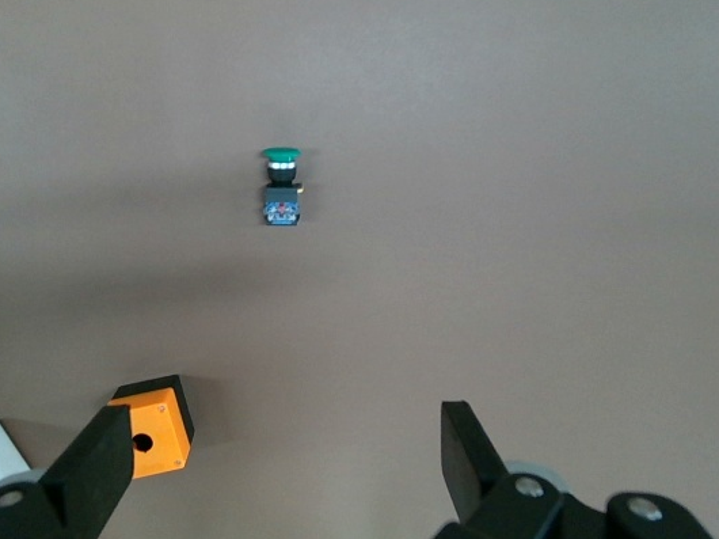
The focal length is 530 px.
Given the orange cube at pixel 155,429, is the green-capped button at pixel 281,185 left or right of it in the image?
right
Which direction on screen, down or up, brings the orange cube at pixel 155,429 to the green-capped button at pixel 281,185?
up
Assess: does a 60 centimetres forward motion of the gripper leave the fingertips short of the green-capped button at pixel 281,185?
no
Moving forward 71 centimetres, would the gripper's fingertips stop short of the orange cube at pixel 155,429?
no
